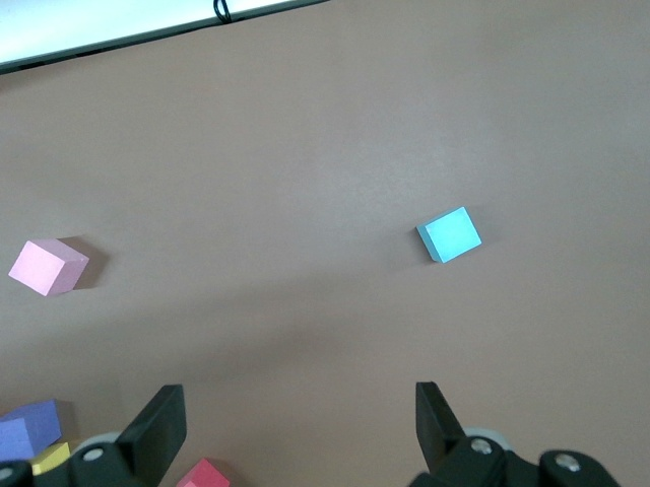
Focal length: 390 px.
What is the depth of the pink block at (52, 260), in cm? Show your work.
True size ≈ 7.9 cm
Opposite edges: (35, 290), (62, 243)
Size in pixels = √((62 − 35)² + (290 − 243)²) = 54 px
Distance = focal length × true size / size in pixels = 390 × 7.9 / 54 = 57.1 cm
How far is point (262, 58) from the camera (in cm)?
60.0
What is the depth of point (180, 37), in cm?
60.2
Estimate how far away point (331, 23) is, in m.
0.596
